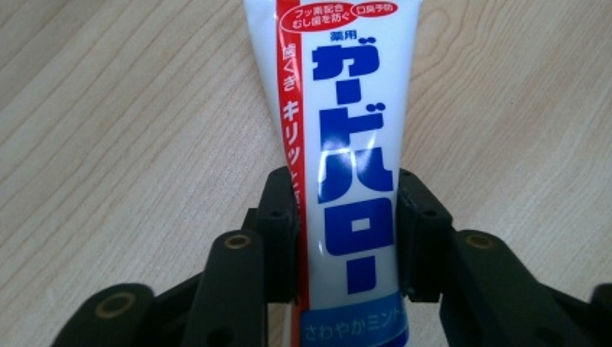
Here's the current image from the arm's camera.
(1) Of the toothpaste tube at (347, 145) and pixel (129, 135), which one is farther from the camera?
A. the toothpaste tube at (347, 145)
B. pixel (129, 135)
Solution: B. pixel (129, 135)
(2) what is distance of pixel (501, 18) to the camera
A. 5.1 inches
B. 9.9 inches
C. 19.2 inches
Solution: A. 5.1 inches
(3) From the toothpaste tube at (347, 145), how far is pixel (501, 18)?
A. 4.0 inches
B. 1.0 inches
C. 2.0 inches
D. 0.5 inches
Solution: A. 4.0 inches
(4) Find out if pixel (433, 123) is farther than 7.1 inches from the camera
A. Yes
B. No
Solution: B. No
